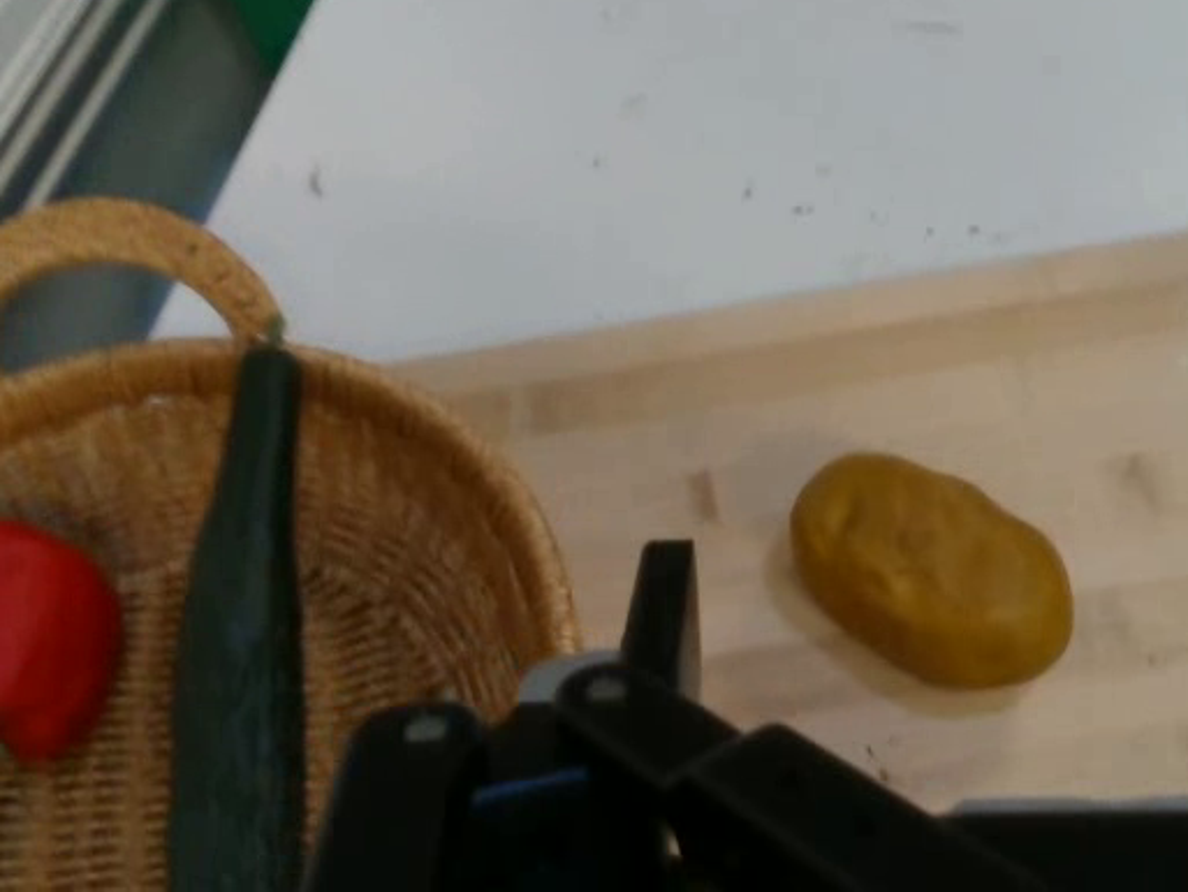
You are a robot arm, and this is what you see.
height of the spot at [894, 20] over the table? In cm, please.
about 0.0cm
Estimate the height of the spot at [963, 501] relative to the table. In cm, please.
about 5.5cm
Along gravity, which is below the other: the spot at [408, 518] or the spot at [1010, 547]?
the spot at [408, 518]
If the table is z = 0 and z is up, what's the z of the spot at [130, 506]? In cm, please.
about 3.1cm
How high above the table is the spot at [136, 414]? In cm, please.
about 5.9cm
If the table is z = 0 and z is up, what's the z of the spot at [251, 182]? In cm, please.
about 0.0cm
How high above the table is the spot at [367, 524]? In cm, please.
about 2.1cm
